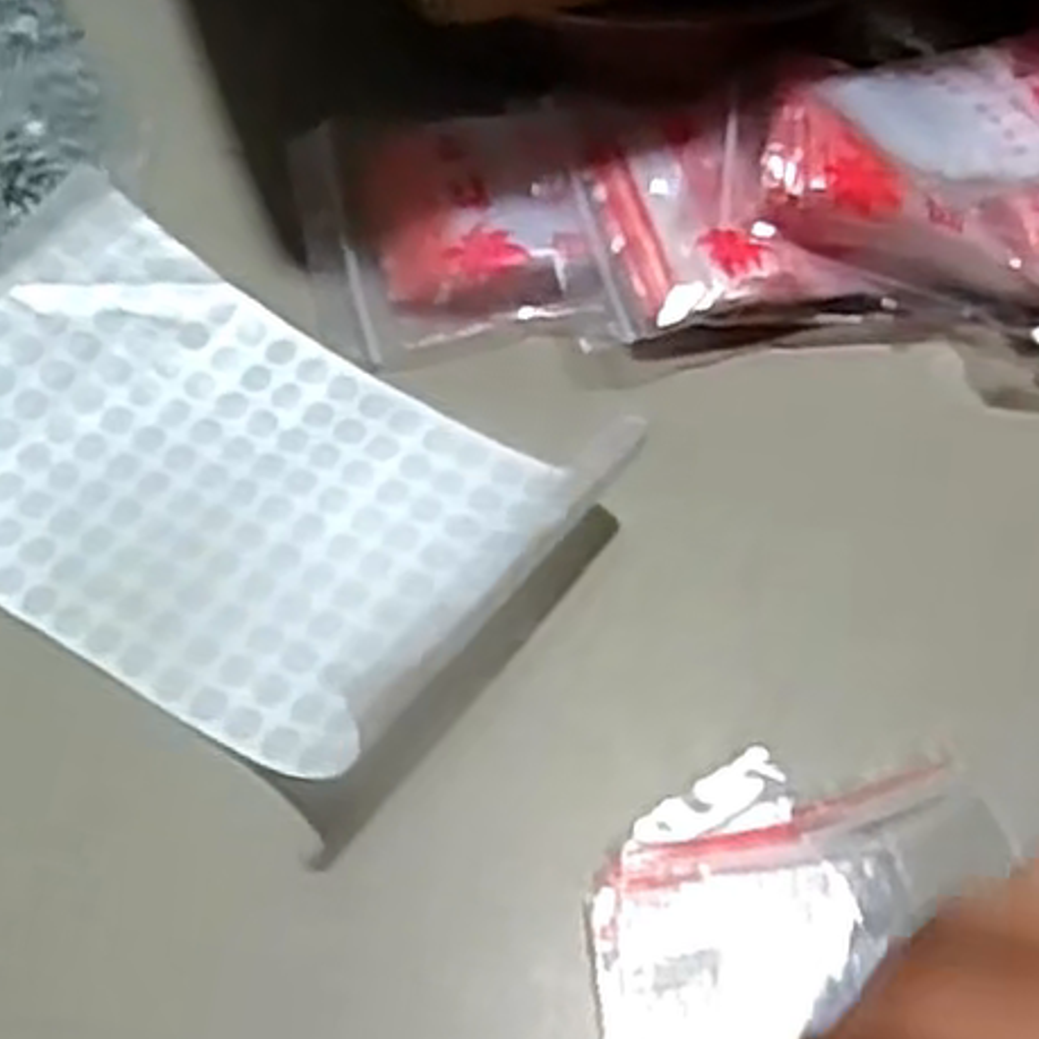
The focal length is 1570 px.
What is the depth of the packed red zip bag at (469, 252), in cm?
51.4
